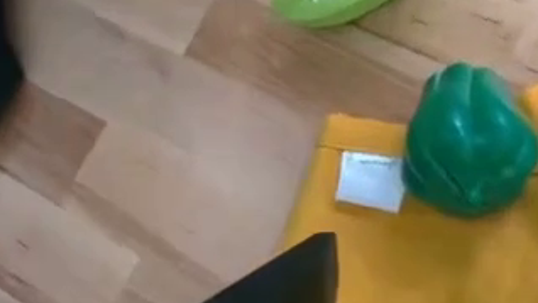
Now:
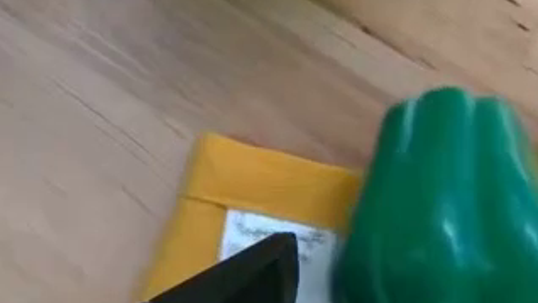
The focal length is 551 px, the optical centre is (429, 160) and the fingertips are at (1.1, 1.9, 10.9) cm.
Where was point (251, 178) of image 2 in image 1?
[354, 134]
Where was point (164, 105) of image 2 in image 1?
[303, 107]
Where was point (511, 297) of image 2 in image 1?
[493, 149]
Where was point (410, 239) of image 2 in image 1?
[438, 129]
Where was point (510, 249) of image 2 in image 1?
[489, 127]
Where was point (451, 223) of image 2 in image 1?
[458, 120]
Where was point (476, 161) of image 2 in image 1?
[471, 93]
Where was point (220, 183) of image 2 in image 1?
[338, 137]
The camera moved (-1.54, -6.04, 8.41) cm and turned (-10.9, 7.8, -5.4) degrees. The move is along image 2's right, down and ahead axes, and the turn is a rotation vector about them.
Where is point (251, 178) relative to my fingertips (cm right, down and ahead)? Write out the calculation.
Match in image 1: (354, 134)
Lens distortion: small
With the camera's turn undone = (354, 134) rotated by (10.9, -7.8, 5.4) degrees = (280, 13)
Disparity in y = 13 - 178 = -165 px
Pixels from centre = 13 - 160 = -147 px
Depth = (focal length * move down - pixels from centre * move ahead) / disparity = (551 * (-6.04) - (-147) * 8.41) / (-165) = (-3328.04 - (-1236.27)) / (-165) = -2091.77 / (-165) = 12.7 cm
Right of the camera = (x - centre x) * depth / focal length = (251 - 429) * 12.7 / 551 = -4.1 cm
Down from the camera = (y - centre y) * depth / focal length = (178 - 160) * 12.7 / 551 = 0.4 cm
Offset = (right, down, depth) - fingertips = (-4.1, 0.4, 12.7) - (1.1, 1.9, 10.9) = (-5.2, -1.5, 1.8) cm
If I closed now, would that point be between the fingertips? no
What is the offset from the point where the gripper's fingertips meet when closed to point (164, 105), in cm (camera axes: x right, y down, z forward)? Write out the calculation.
Match in image 1: (303, 107)
Lens distortion: small
With the camera's turn undone = (303, 107) rotated by (10.9, -7.8, 5.4) degrees = (225, -23)
Disparity in y = -23 - 105 = -128 px
Pixels from centre = -23 - 160 = -183 px
Depth = (focal length * move down - pixels from centre * move ahead) / disparity = (551 * (-6.04) - (-183) * 8.41) / (-128) = (-3328.04 - (-1539.03)) / (-128) = -1789.01 / (-128) = 14.0 cm
Right of the camera = (x - centre x) * depth / focal length = (164 - 429) * 14.0 / 551 = -6.7 cm
Down from the camera = (y - centre y) * depth / focal length = (105 - 160) * 14.0 / 551 = -1.4 cm
Offset = (right, down, depth) - fingertips = (-6.7, -1.4, 14.0) - (1.1, 1.9, 10.9) = (-7.8, -3.3, 3.1) cm
If I closed now, would that point be between the fingertips? no
